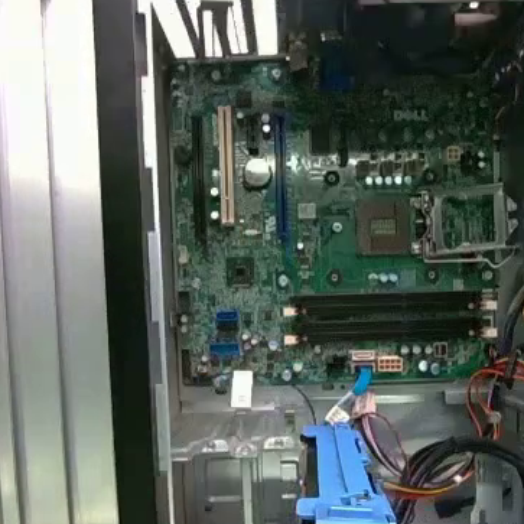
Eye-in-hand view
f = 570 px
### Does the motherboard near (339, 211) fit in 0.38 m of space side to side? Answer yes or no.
Yes

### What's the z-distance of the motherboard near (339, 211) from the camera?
About 17.0 in

